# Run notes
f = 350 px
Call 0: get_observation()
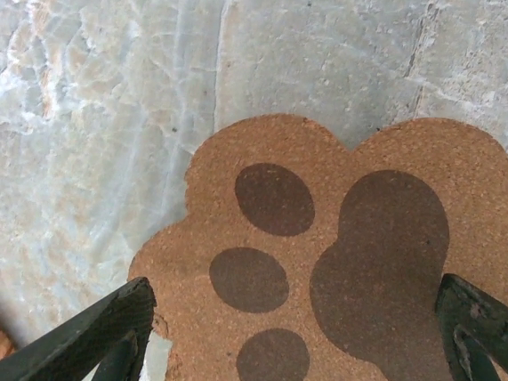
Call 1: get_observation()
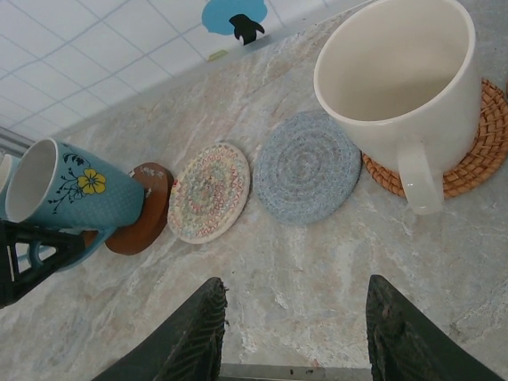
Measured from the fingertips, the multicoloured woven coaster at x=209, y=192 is 27 centimetres away.
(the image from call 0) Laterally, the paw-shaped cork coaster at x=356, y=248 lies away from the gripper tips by 2 centimetres to the right.
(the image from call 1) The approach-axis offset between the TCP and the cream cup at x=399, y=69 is 16 centimetres.
